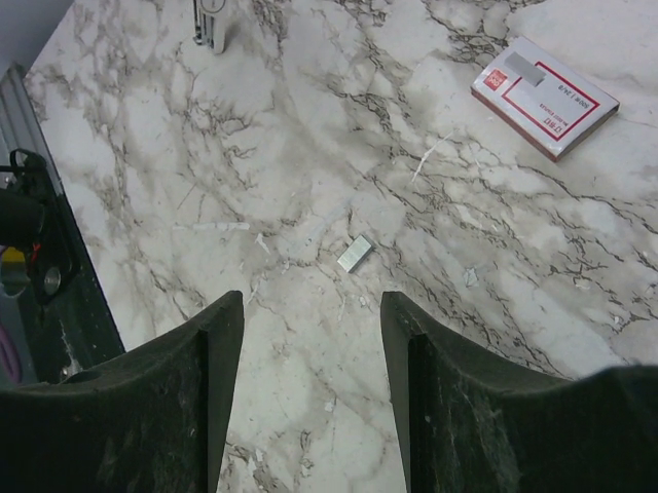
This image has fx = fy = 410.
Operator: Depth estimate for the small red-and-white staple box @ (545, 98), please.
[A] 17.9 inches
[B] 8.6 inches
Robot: B
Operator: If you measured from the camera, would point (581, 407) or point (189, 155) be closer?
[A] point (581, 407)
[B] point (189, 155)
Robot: A
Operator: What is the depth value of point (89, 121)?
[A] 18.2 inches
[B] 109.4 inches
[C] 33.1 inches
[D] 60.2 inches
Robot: A
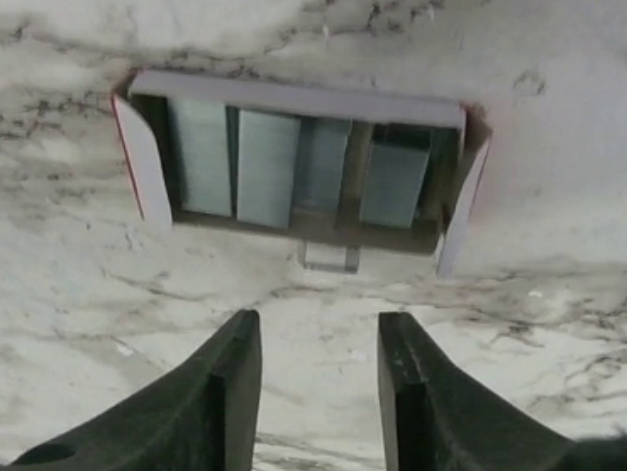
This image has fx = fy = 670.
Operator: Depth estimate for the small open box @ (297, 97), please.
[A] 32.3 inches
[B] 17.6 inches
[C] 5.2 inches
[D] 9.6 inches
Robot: C
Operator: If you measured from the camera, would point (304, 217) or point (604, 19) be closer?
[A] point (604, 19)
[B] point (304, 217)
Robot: A
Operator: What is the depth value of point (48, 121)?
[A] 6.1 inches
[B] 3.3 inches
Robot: A
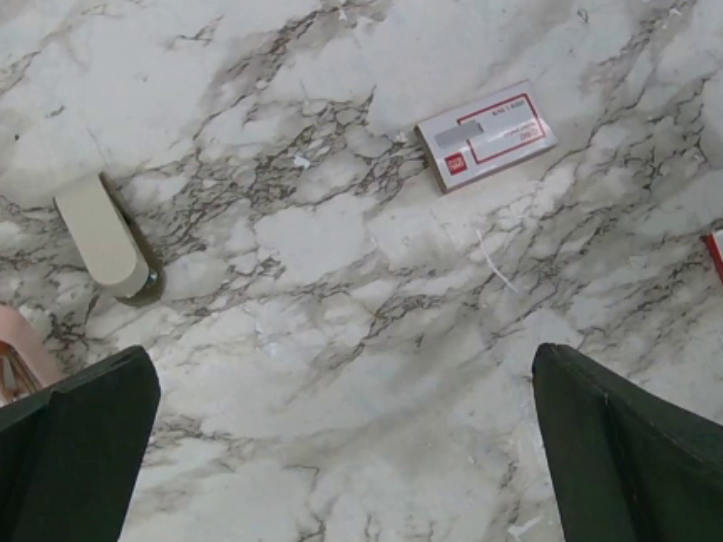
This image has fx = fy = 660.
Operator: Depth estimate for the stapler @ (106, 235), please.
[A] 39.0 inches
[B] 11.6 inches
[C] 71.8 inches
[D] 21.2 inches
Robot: B
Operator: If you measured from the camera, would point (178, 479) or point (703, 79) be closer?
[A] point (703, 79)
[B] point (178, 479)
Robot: B
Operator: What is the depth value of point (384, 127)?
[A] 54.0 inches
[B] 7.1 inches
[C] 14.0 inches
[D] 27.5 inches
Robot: C
